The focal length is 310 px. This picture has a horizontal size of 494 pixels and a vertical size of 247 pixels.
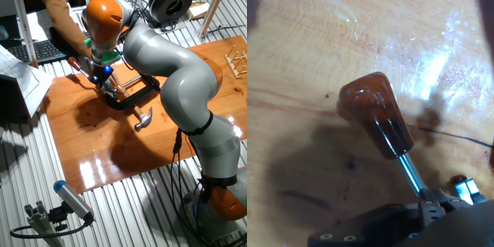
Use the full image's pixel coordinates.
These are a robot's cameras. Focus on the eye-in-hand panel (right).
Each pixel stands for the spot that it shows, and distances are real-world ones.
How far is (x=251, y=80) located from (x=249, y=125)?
0.178 feet

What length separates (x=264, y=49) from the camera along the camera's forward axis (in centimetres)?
36.4

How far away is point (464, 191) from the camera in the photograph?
352mm

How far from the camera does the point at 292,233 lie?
38.3 centimetres

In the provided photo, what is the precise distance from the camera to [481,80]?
35.2 cm

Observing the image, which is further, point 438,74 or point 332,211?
point 332,211

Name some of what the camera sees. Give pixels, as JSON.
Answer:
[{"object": "knob", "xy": [373, 109]}]

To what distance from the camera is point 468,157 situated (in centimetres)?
36.2

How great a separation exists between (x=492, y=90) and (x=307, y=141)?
22.4 centimetres

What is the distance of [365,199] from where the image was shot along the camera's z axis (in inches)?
14.73

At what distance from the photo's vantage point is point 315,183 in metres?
0.38

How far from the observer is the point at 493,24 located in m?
0.35

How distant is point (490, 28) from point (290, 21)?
22.7 cm

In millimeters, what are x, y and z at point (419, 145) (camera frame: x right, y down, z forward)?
(58, 26, 364)

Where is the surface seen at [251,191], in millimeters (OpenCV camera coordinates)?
(-144, 82, 381)

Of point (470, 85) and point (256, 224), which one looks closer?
point (470, 85)

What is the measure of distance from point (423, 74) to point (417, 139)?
0.07m
